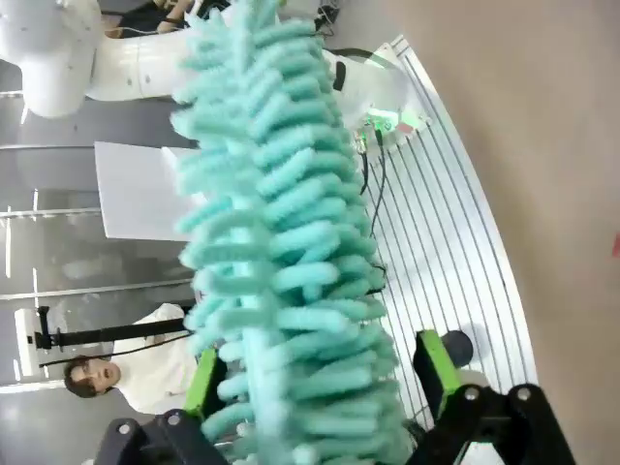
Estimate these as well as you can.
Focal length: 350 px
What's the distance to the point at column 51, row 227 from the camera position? 84.4 inches, roughly.
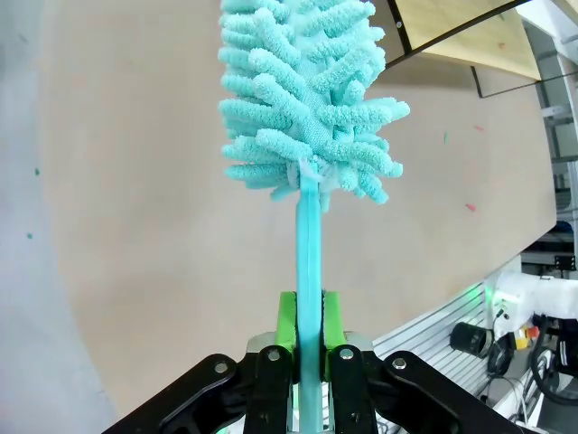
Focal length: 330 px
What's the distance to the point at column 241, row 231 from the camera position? 16.0 inches, roughly.
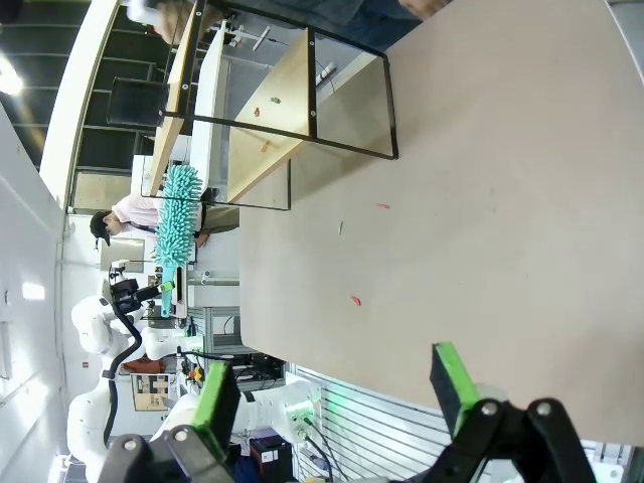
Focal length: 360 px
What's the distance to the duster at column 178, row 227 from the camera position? 35.5 inches, roughly.
